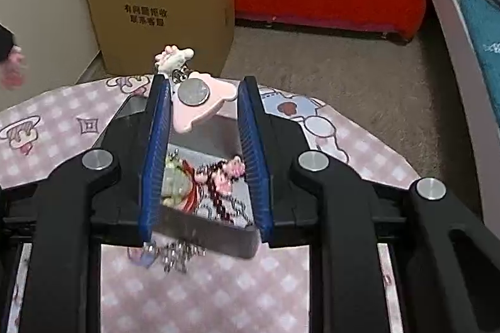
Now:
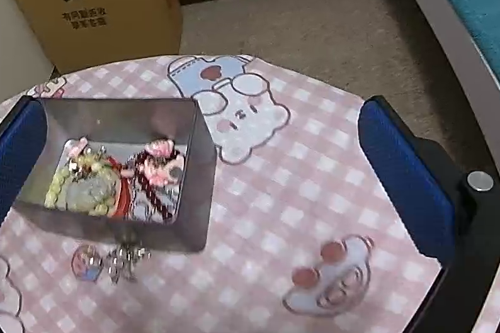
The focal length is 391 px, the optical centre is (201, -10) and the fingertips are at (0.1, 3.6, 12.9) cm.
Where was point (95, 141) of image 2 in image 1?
[172, 143]
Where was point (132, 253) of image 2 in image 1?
[189, 249]
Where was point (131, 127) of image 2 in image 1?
[209, 139]
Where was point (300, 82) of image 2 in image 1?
[361, 135]
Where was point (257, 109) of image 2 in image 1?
[322, 149]
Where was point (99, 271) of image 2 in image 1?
[154, 259]
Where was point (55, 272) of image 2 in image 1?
[110, 252]
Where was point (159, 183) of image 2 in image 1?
[225, 192]
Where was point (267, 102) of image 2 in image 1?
[331, 145]
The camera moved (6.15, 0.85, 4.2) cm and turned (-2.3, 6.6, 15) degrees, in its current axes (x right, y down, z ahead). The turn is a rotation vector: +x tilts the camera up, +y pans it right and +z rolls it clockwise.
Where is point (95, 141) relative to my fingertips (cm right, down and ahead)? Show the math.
Same point in image 1: (172, 143)
Lens distortion: too large to triangulate
Depth by eye ≈ 31.6 cm
Right of the camera ≈ -9.4 cm
Down from the camera ≈ 13.2 cm
From the fingertips = (right, down, depth) − fingertips = (-9.4, 13.2, 31.6) − (0.1, 3.6, 12.9) = (-9.5, 9.6, 18.7) cm
Between the fingers? no
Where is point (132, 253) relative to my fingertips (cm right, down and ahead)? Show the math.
Same point in image 1: (189, 249)
Lens distortion: too large to triangulate
Depth by eye ≈ 23.1 cm
Right of the camera ≈ -5.0 cm
Down from the camera ≈ 18.9 cm
From the fingertips = (right, down, depth) − fingertips = (-5.0, 18.9, 23.1) − (0.1, 3.6, 12.9) = (-5.1, 15.3, 10.2) cm
Between the fingers? no
